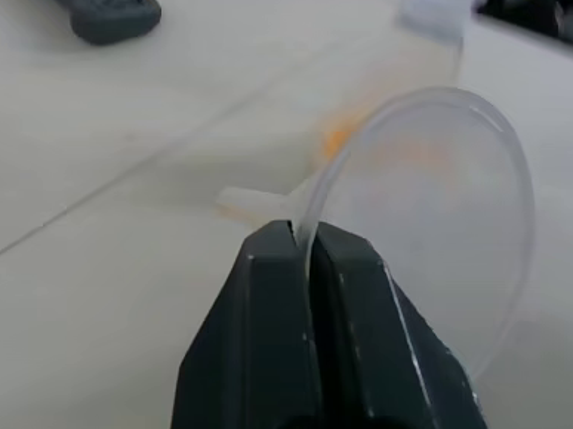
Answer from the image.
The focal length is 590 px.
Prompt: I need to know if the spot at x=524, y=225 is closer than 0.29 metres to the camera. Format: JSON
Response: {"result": true}

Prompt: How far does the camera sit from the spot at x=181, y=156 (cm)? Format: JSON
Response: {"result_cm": 40.8}

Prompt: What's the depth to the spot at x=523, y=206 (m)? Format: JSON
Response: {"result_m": 0.141}

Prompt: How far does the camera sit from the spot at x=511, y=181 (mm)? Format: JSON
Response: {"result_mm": 138}

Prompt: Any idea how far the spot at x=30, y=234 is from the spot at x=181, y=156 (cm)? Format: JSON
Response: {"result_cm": 11.9}

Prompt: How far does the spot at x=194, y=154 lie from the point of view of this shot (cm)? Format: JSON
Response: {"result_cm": 41.2}

